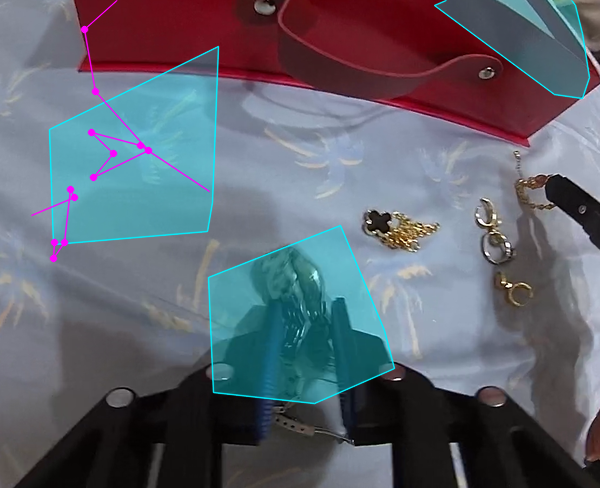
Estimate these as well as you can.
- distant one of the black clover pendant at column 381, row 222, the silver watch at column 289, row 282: The black clover pendant.
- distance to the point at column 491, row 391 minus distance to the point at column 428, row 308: -8.3 cm.
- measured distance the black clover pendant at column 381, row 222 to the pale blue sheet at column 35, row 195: 16.4 cm.
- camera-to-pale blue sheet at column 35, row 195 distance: 11.5 cm.
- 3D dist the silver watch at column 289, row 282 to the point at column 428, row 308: 7.2 cm.
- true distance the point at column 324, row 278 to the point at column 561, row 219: 21.3 cm.
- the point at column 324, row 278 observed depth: 14.1 cm.
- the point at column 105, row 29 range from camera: 12.0 cm.
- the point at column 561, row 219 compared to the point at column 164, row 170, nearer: The point at column 164, row 170.
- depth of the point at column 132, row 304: 11.6 cm.
